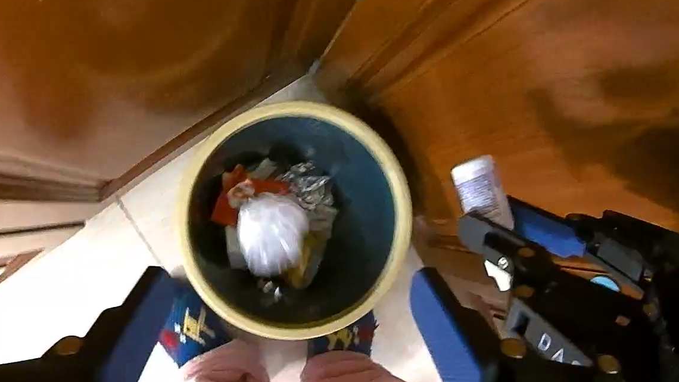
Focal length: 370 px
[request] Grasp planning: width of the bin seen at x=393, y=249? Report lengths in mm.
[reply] I'd say 235 millimetres.
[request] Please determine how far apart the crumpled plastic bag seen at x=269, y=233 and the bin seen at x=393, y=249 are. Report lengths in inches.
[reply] It comes to 6.2 inches.
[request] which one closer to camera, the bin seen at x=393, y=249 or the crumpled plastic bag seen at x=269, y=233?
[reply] Looks like the bin.
